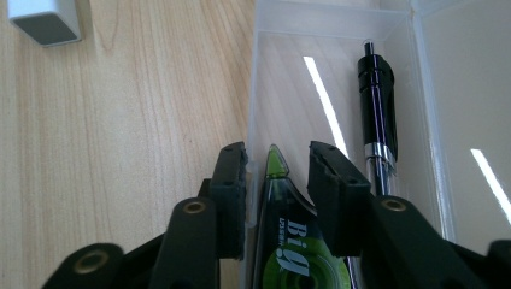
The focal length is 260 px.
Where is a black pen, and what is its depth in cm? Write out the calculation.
Pixel: (375, 70)
Opposite edges: (363, 118), (394, 117)
Span in pixels = √((394 − 363)² + (118 − 117)²) = 31 px
Real span ≈ 1.4 cm
Depth = focal length × real span ÷ span in pixels = 260 × 1.4 ÷ 31 = 11.7 cm
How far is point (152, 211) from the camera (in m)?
0.11
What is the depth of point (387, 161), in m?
0.11
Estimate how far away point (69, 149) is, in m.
0.11
